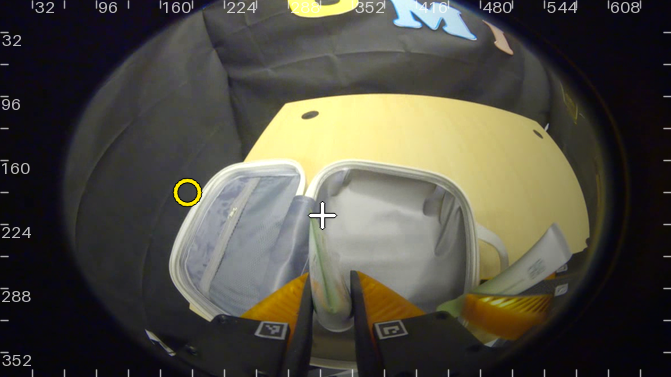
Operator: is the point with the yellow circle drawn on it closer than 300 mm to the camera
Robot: Nope
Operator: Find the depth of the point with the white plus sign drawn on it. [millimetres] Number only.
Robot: 293
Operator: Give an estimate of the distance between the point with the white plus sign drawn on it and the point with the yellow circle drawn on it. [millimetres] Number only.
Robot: 770
